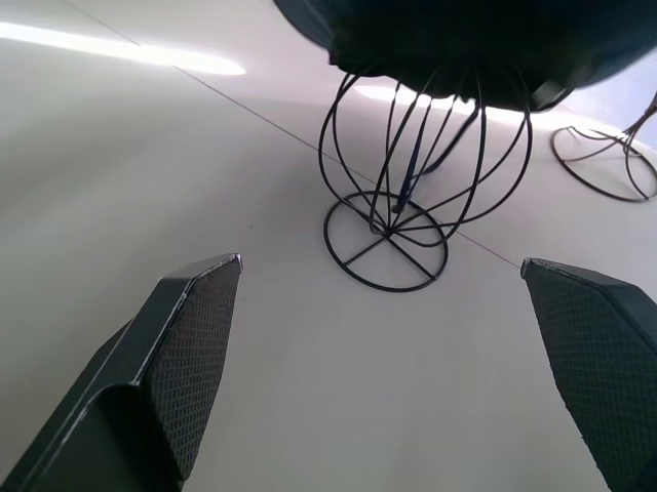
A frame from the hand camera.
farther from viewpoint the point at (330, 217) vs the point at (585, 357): The point at (330, 217).
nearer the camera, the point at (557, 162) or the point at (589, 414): The point at (589, 414).
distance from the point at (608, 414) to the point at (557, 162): 0.553 m.
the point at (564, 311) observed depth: 0.086 m.
